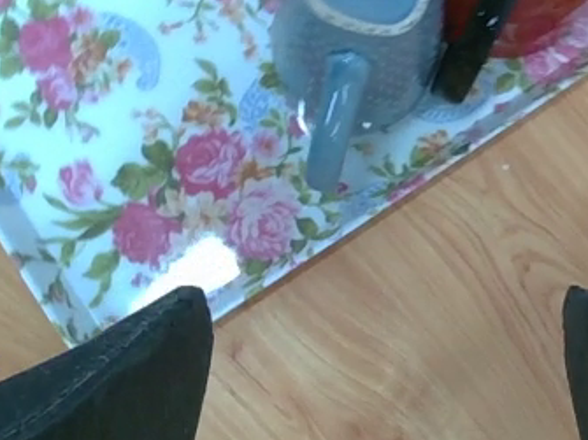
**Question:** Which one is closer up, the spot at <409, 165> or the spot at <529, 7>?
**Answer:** The spot at <529, 7>, it seems.

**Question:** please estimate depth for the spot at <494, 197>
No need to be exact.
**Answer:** Roughly 0.32 meters.

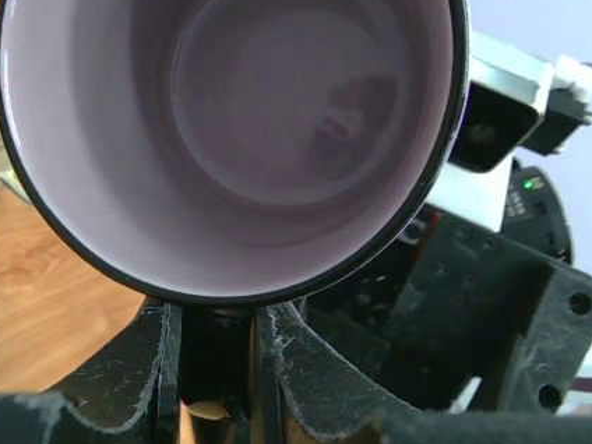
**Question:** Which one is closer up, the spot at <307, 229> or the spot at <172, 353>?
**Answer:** The spot at <172, 353>, it seems.

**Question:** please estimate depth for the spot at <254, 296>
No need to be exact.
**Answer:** Roughly 0.11 meters.

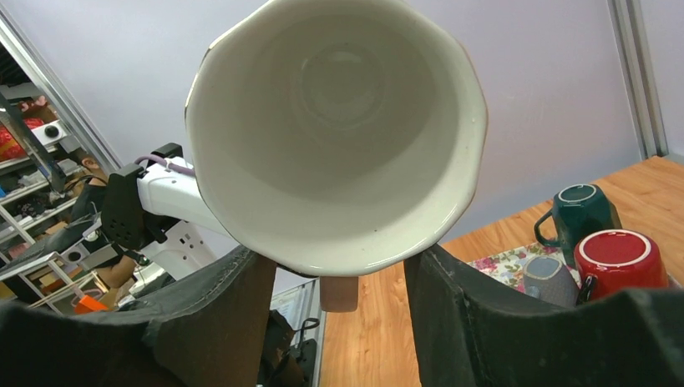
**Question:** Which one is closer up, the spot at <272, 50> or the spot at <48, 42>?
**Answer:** The spot at <272, 50>, it seems.

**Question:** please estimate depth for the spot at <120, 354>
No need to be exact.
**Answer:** Roughly 0.05 meters.

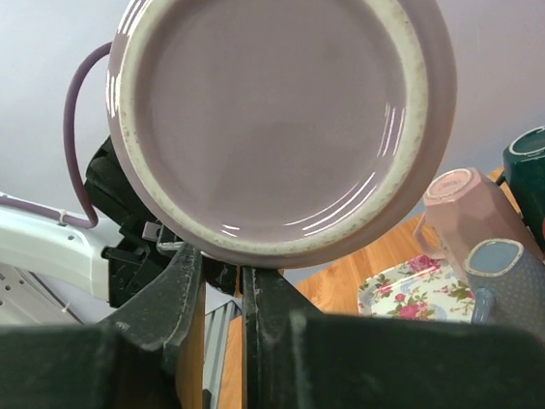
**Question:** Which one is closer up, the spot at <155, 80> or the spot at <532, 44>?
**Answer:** The spot at <155, 80>, it seems.

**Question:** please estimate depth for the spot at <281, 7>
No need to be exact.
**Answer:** Roughly 0.10 meters.

